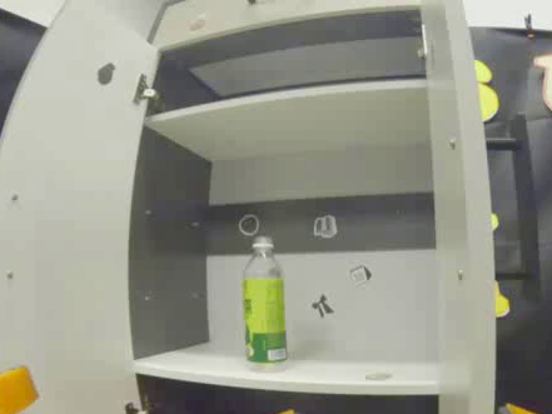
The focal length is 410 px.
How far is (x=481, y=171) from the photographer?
0.21m

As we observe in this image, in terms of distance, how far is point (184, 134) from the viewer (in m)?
0.74

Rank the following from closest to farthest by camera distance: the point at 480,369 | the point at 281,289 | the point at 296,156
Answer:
the point at 480,369, the point at 281,289, the point at 296,156

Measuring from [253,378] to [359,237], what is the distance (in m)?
0.37

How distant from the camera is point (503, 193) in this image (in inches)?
35.09

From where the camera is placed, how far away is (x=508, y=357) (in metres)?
0.79

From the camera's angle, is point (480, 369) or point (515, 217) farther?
point (515, 217)

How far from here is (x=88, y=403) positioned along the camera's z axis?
474mm

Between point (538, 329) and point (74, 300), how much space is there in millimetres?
981

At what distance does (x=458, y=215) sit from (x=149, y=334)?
58.9 cm

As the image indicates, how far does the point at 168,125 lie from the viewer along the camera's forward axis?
2.281 ft

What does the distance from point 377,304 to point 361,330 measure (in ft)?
0.21

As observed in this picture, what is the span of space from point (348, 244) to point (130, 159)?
1.434 ft

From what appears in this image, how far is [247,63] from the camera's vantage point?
2.492 feet

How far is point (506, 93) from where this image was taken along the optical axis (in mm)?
973

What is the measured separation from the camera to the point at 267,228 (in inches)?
32.59

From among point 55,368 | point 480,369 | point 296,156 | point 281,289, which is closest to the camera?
point 480,369

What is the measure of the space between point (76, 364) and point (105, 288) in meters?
0.14

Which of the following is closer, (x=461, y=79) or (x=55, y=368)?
(x=461, y=79)

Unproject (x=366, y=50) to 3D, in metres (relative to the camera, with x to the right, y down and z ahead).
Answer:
(0.147, -0.335, 0.686)

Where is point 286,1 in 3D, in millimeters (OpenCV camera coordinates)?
(-10, -404, 617)

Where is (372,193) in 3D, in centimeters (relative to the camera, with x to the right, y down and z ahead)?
(18.4, -3.2, 75.8)
